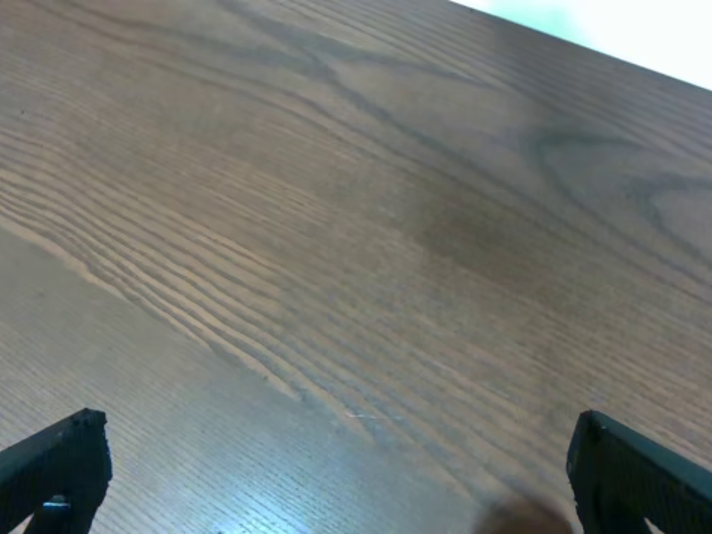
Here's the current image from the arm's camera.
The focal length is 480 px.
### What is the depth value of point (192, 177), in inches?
Point (192, 177) sits about 15.5 inches away.

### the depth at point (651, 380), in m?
About 0.333 metres from the camera.

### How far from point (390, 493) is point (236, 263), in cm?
My estimate is 20.0 centimetres.

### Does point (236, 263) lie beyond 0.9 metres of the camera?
no

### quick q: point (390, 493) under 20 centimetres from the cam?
no

